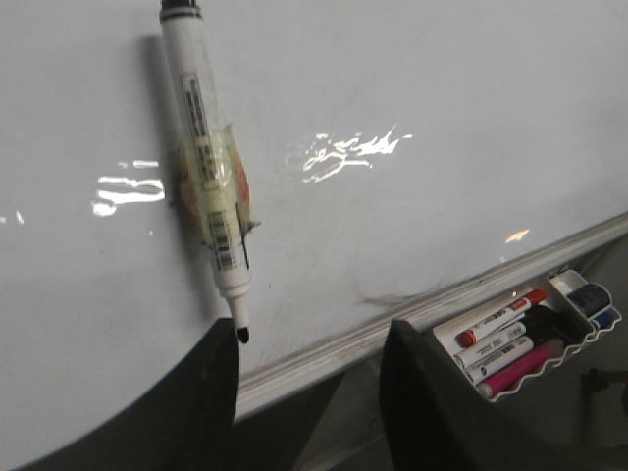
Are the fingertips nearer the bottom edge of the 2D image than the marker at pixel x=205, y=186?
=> Yes.
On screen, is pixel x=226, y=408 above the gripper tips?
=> No.
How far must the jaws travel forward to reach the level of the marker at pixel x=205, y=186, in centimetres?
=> Close to 8.2 centimetres.
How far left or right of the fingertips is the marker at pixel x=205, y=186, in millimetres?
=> Best guess: 41 millimetres to the left.
